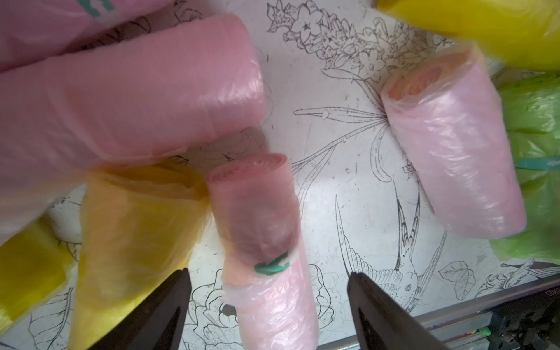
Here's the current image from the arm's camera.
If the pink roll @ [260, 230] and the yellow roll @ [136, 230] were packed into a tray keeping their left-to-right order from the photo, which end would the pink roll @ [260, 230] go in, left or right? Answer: right
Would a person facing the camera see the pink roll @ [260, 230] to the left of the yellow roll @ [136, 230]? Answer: yes
